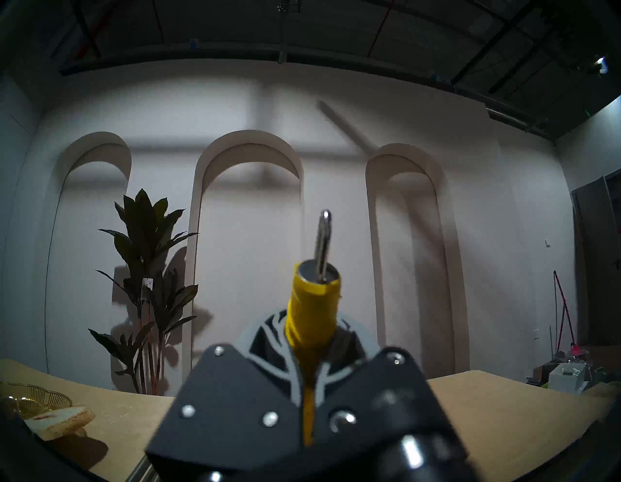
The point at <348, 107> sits 1.97 m from the camera.
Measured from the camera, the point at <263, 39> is 3.18 m away.
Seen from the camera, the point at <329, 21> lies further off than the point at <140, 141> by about 1.34 m.
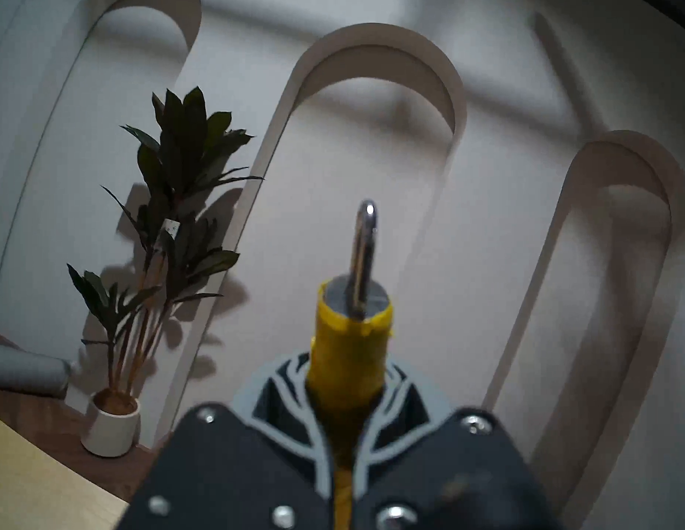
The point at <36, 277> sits 1.71 m from the camera.
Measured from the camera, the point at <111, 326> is 1.28 m away.
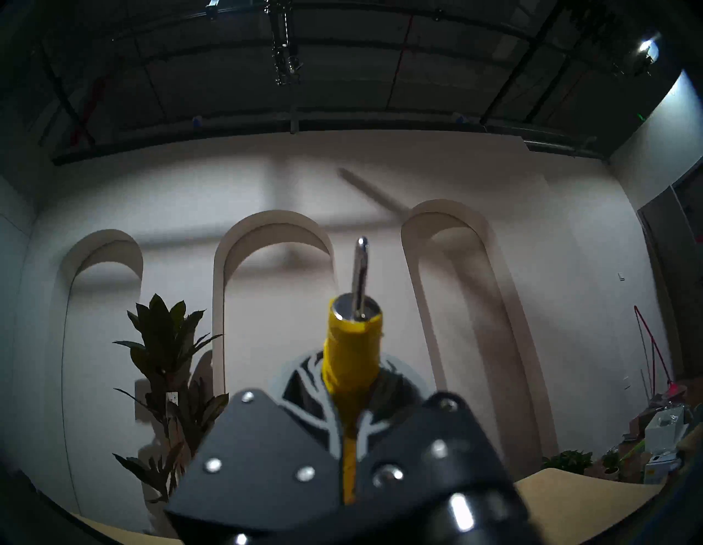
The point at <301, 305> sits 1.84 m from the camera.
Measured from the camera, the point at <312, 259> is 1.98 m away.
